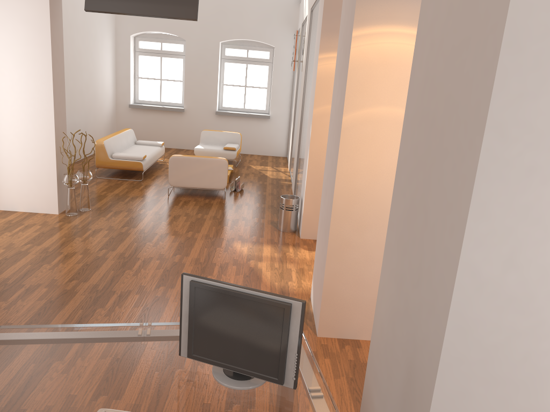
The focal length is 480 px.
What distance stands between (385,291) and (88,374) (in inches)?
48.6

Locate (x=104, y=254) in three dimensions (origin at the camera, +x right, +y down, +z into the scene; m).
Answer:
(-1.81, 0.51, 5.05)

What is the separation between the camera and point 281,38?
36.9ft

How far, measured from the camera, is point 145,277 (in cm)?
457

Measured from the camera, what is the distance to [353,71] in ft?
10.6

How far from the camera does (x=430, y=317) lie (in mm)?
1380

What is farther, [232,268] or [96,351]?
[232,268]

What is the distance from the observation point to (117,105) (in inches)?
459

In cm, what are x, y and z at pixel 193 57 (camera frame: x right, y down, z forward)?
(-194, -354, 1137)

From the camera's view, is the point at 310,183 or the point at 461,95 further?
the point at 310,183

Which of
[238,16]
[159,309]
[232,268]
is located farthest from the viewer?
[238,16]

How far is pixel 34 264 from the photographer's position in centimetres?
466

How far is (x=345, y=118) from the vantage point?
3.32 meters

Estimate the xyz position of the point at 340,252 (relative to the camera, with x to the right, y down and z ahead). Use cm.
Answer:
(49, 35, 358)

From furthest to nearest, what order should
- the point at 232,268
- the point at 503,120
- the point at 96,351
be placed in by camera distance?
the point at 232,268 > the point at 96,351 > the point at 503,120

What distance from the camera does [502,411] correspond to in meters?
1.33

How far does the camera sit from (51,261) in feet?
15.6

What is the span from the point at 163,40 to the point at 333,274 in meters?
9.68

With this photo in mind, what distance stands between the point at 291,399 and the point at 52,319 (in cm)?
258

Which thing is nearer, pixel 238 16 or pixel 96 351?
pixel 96 351

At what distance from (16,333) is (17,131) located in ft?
14.8

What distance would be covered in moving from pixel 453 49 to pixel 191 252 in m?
4.29

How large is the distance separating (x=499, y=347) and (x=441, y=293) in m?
0.20
